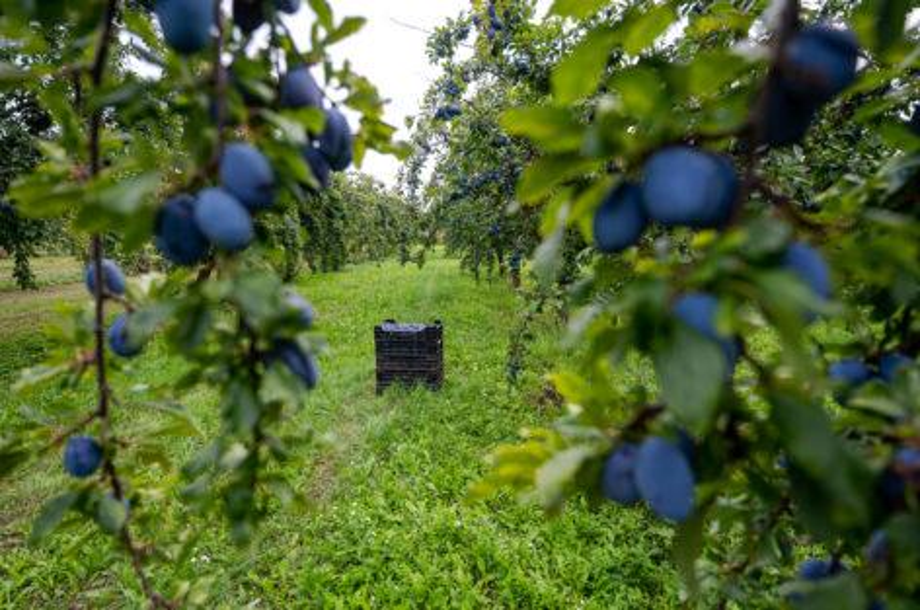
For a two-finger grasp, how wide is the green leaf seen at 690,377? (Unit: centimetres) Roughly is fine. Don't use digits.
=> Three centimetres
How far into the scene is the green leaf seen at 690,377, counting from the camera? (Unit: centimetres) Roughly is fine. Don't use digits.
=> Thirty-six centimetres
